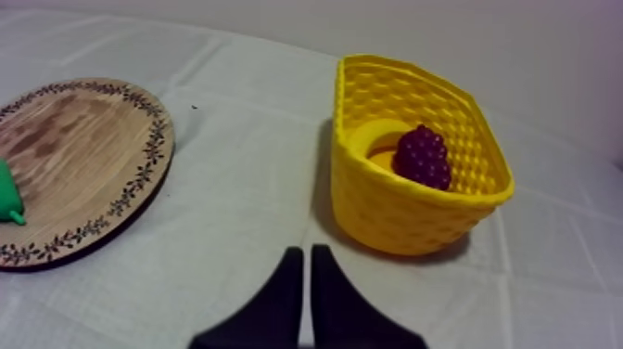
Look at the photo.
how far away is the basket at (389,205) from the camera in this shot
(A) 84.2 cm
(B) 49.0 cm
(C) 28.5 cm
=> (C) 28.5 cm
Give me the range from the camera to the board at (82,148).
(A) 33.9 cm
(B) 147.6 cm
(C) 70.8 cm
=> (A) 33.9 cm
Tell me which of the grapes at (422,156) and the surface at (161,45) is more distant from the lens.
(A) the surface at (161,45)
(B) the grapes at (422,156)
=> (A) the surface at (161,45)
